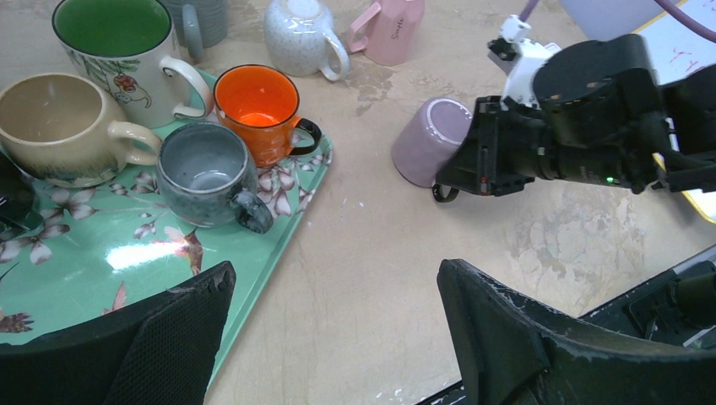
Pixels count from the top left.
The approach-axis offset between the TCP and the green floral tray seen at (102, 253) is 0.127 meters.
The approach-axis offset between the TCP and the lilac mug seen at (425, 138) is 0.265 meters.
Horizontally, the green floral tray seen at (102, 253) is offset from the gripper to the left.
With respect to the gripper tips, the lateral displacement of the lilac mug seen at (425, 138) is 0.082 meters right.
